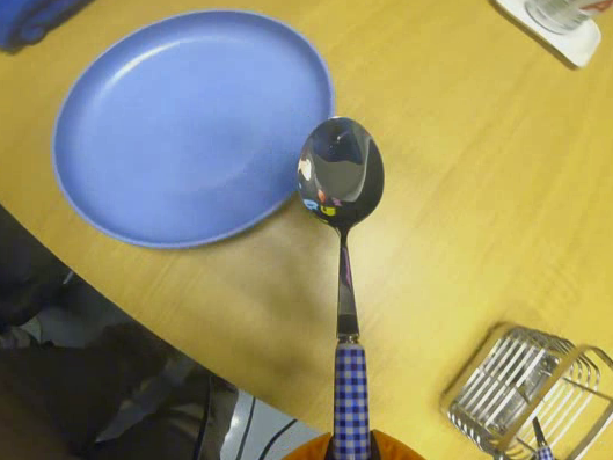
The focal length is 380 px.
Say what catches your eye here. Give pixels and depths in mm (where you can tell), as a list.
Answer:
- blue plate [184, 130]: 266 mm
- white coaster [581, 46]: 291 mm
- wire cutlery holder [532, 396]
- spoon [342, 205]: 162 mm

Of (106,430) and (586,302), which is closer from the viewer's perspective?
(586,302)

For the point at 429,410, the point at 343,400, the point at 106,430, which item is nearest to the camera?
the point at 343,400

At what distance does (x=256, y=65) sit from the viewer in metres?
0.270

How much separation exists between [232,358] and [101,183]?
0.177 m

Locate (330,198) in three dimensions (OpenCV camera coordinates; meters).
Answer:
(0.010, -0.015, 0.162)

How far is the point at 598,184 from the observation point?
0.281 meters

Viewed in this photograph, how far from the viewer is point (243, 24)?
255 mm

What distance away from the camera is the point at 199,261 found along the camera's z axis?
10.44 inches

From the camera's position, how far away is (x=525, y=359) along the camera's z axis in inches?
9.59

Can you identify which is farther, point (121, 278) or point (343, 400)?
point (121, 278)

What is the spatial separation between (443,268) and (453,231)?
3.4cm

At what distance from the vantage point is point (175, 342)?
25.9 centimetres

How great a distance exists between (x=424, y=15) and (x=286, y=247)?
0.279 m

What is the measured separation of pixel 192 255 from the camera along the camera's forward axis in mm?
266

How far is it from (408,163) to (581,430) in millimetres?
346

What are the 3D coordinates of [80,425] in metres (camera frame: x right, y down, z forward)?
(-0.321, 0.278, 0.381)

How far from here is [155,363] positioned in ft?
2.416
